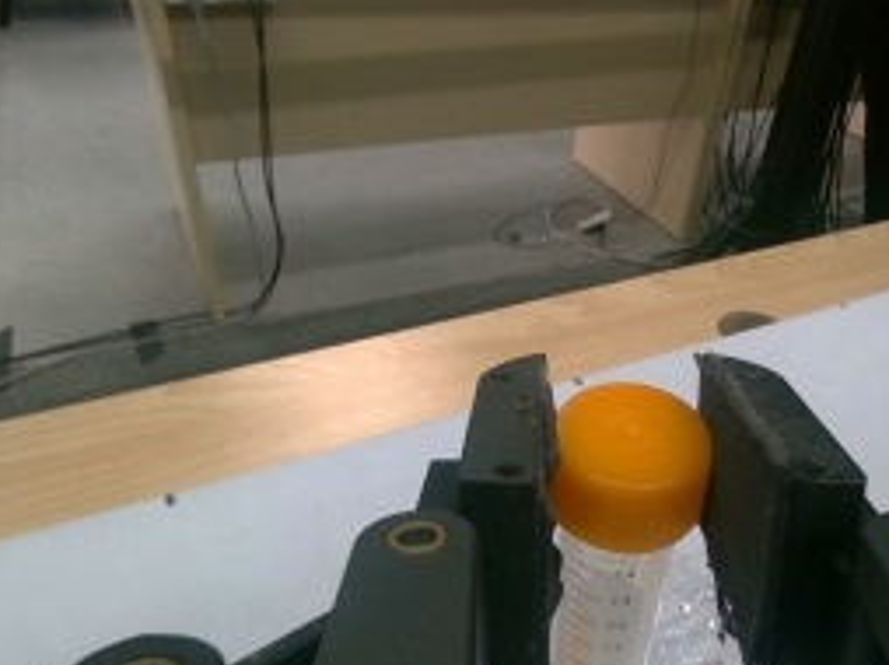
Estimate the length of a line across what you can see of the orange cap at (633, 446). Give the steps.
Actual span ≈ 2.2 cm
Edge pixels: (627, 551), (637, 387)
Apparent span = sqrt((637 - 627)^2 + (551 - 387)^2) = 164 px
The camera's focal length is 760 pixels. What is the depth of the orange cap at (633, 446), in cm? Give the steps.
Distance from the camera = focal length * actual span / apparent span = 760 * 2.2 / 164 = 10.2 cm
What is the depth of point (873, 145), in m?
1.447
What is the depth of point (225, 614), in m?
0.278
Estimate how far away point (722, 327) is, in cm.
49.4
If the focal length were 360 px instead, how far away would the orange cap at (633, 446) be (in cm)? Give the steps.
Distance from the camera = focal length * actual span / apparent span = 360 * 2.2 / 164 = 4.8 cm
